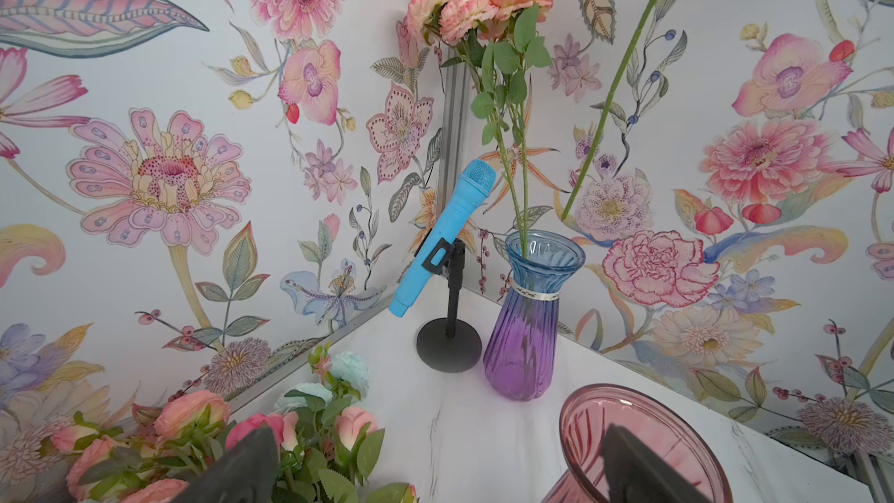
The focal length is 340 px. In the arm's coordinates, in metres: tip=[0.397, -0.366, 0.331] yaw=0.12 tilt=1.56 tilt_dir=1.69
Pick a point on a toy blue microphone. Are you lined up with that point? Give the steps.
Toy blue microphone: at (473, 188)
Going straight down, the gripper lands: below the picture
Offset right in the picture: about 0.044 m
Offset up in the picture: about 0.366 m
Picture right, in the arm's axes = (cos(yaw), sin(yaw)) = (cos(0.12), sin(0.12)) = (0.993, 0.120)
Picture up, in the arm's axes = (-sin(yaw), cos(yaw)) = (-0.120, 0.993)
Move = offset right * picture right + offset up * picture up = 0.044 * (0.993, 0.120) + 0.366 * (-0.120, 0.993) = (0.000, 0.369) m
New position = tip + move = (0.397, -0.366) + (0.000, 0.369) = (0.397, 0.003) m
Length of the move = sqrt(0.000^2 + 0.369^2) = 0.369 m
Lined up (within 0.02 m)? 0.369 >= 0.02, so no
